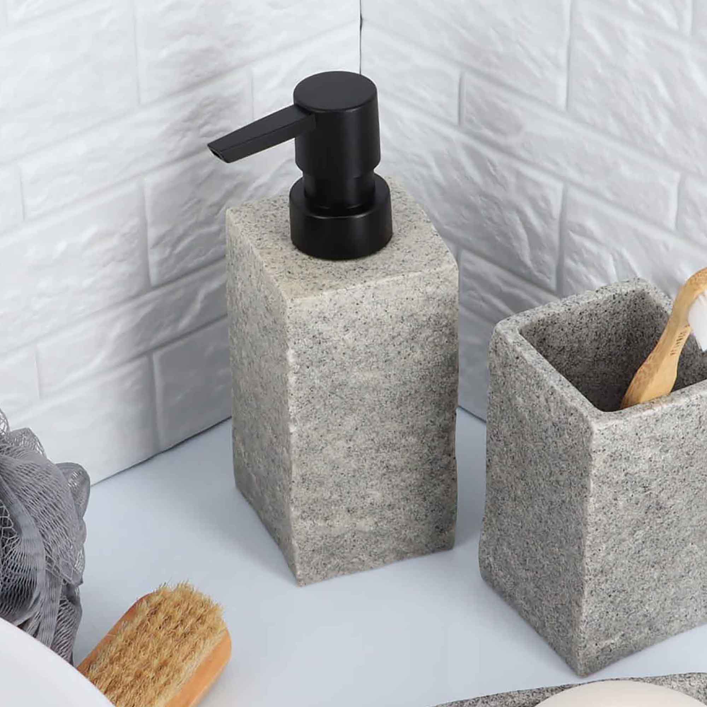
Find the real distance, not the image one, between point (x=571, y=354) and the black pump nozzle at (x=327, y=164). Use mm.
113 mm

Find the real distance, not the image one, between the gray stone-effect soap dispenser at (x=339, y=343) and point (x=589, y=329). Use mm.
90 mm

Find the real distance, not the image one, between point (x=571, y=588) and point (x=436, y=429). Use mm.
81 mm

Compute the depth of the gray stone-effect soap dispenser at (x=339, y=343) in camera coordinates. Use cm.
70.6 cm

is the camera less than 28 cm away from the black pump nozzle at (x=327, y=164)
no

